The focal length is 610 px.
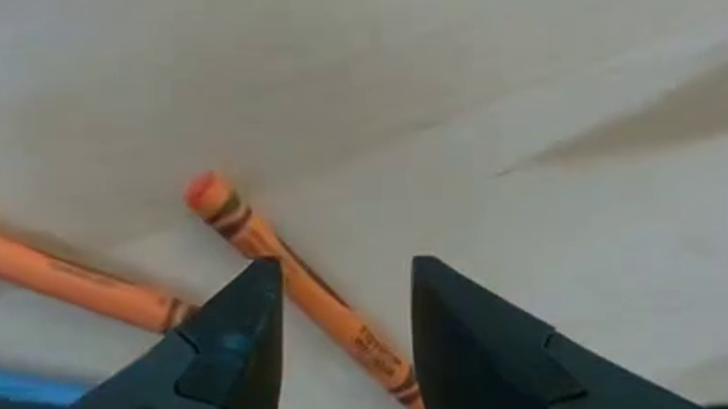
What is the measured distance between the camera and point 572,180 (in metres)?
0.147

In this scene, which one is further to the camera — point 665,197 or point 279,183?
point 665,197

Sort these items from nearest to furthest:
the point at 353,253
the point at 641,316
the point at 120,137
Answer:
the point at 120,137, the point at 353,253, the point at 641,316

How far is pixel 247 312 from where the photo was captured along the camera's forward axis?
79 millimetres

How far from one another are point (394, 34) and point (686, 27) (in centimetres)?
6.6

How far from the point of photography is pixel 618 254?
15.8cm

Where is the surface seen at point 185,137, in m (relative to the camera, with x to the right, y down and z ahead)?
(-0.038, -0.014, 0.125)

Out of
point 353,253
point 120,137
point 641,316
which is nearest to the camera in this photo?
point 120,137

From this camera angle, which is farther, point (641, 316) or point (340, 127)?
point (641, 316)

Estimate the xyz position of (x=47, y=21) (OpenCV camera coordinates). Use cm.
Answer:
(-6.2, -3.6, 11.1)

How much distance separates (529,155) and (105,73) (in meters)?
0.095

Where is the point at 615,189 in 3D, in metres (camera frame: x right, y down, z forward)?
(0.059, -0.004, 0.151)

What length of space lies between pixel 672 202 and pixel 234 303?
0.119 meters

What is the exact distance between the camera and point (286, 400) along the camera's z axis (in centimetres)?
15.2

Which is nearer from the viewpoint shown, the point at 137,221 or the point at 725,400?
the point at 137,221

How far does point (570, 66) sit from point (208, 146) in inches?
3.20

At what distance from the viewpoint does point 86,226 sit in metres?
0.127

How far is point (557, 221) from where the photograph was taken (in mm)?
150

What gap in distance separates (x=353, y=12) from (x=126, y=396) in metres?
0.091

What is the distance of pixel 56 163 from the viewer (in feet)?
0.397

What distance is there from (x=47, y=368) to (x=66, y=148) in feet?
0.179

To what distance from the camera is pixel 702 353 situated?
174 millimetres

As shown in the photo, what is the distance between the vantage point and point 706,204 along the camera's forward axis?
0.158m
